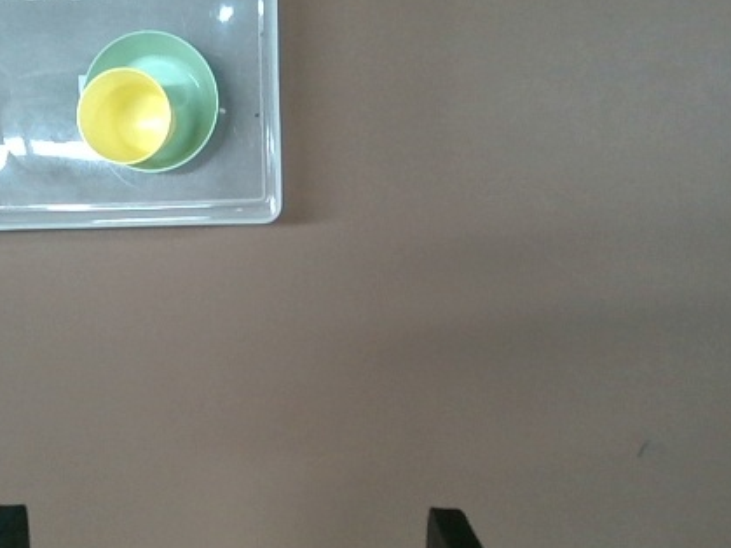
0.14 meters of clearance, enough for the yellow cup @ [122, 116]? Yes.
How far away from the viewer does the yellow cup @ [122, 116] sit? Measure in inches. Looks like 22.3 inches.
